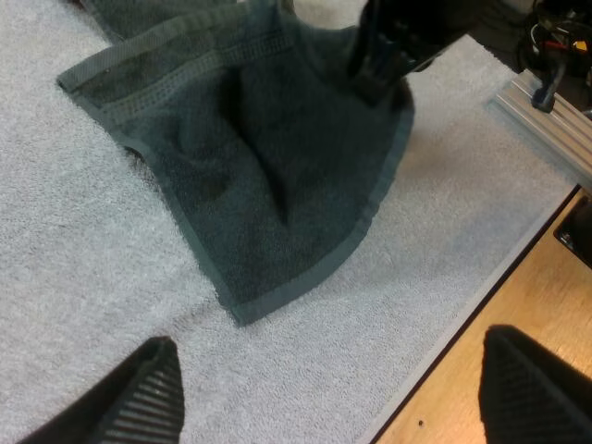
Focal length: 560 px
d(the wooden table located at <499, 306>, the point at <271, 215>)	8.0 inches.
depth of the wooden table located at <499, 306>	18.4 inches.
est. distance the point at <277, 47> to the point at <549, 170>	11.8 inches.
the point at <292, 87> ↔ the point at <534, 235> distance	10.2 inches.
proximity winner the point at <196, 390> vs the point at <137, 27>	The point at <196, 390>.
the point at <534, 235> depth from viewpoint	20.6 inches.
